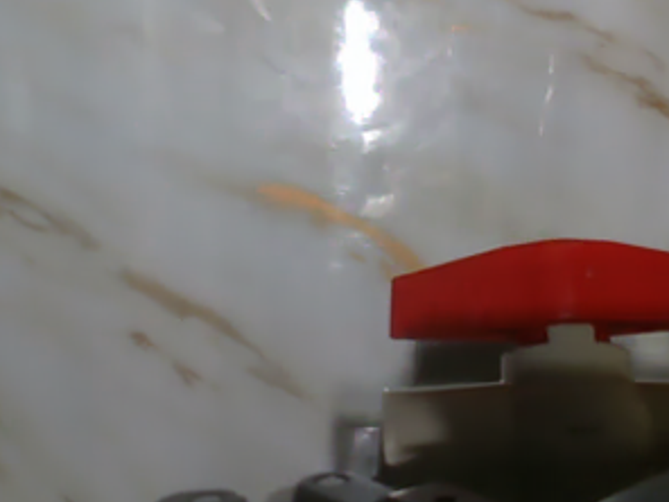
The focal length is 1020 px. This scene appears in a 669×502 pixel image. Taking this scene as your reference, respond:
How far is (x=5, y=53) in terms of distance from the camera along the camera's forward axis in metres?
0.485

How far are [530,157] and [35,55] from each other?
0.779ft

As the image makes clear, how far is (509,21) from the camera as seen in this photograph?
1.551ft

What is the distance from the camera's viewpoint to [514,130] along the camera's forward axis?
47.7 cm

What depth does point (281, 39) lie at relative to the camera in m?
0.479

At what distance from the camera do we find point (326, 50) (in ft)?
1.568

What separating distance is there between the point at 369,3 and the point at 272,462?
0.222 m

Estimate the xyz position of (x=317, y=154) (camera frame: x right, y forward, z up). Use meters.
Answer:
(-0.008, 0.482, 0.045)

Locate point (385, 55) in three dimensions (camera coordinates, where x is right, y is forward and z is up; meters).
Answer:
(0.024, 0.477, 0.092)

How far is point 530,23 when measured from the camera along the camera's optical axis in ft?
1.549

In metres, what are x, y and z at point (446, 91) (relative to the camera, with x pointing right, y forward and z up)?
(0.053, 0.477, 0.075)

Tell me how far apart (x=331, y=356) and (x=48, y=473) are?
14.4 cm

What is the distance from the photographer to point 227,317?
0.490 m

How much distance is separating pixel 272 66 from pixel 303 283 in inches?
4.08

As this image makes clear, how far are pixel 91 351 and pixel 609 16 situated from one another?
0.954ft

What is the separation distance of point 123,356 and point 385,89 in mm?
177

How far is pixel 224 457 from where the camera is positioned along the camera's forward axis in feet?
1.625

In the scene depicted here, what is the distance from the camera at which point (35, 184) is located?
490 mm
